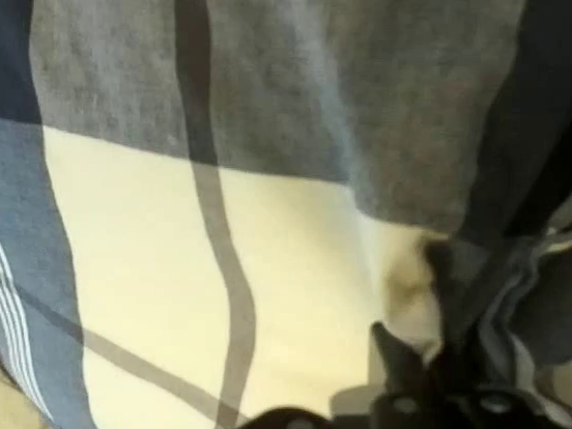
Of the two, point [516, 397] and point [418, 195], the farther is point [418, 195].
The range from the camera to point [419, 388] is 14 cm.
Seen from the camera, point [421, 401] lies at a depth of 13 cm.
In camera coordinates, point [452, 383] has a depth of 14 cm.
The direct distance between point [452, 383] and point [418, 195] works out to 4 cm.
